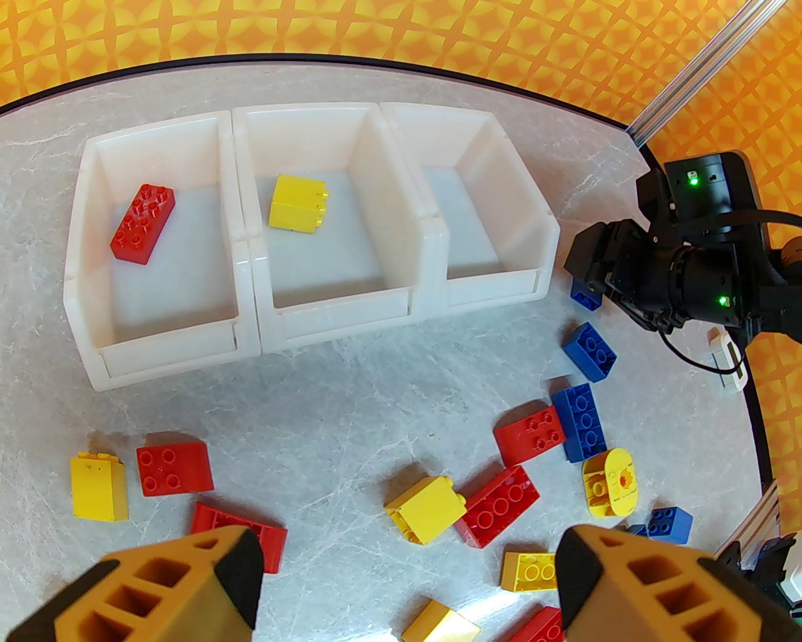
As the camera sees it, are both 'the gripper isn't right of the yellow brick near (299, 204)' and 'the yellow brick near (299, 204) isn't left of the gripper' true? Answer: No
Which word wrongly describes where the red brick near (143, 224) is relative to the yellow brick near (299, 204), right or left? Answer: Right
